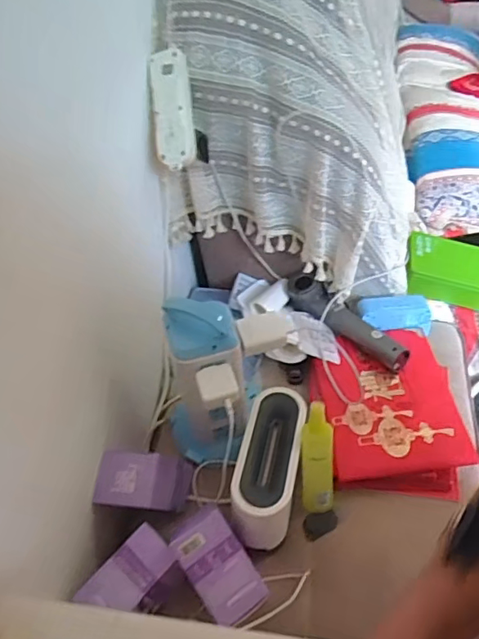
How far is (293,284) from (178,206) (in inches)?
11.08

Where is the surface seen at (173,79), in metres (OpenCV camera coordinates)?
(-0.099, -0.363, 0.813)

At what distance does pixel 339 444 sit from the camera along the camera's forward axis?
0.859 m

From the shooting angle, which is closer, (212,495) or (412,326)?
(212,495)

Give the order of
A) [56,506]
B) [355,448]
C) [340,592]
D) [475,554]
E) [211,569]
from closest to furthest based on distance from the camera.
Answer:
[475,554] < [211,569] < [340,592] < [355,448] < [56,506]

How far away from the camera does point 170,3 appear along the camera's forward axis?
79.8 centimetres

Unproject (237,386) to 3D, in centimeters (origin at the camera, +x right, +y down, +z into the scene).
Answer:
(-0.2, 8.7, 69.8)

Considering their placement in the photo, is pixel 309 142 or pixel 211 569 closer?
pixel 211 569

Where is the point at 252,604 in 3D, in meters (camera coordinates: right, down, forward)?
(0.018, 0.354, 0.673)

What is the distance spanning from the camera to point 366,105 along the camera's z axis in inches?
35.81

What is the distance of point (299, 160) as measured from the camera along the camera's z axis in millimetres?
891

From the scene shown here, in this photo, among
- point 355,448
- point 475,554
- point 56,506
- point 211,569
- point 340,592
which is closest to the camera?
point 475,554

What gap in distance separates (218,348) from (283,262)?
1.365ft

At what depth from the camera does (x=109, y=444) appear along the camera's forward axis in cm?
101.2

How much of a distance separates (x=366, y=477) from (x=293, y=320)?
0.341 m

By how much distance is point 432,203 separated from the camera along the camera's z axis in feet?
4.244

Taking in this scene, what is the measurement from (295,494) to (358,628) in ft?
0.650

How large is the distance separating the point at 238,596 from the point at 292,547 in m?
0.148

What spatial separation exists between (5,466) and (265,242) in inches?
23.24

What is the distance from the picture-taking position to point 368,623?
0.749 m

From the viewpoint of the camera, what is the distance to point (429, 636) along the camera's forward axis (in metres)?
0.310

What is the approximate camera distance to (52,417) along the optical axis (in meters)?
0.988

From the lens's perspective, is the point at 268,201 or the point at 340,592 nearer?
the point at 340,592
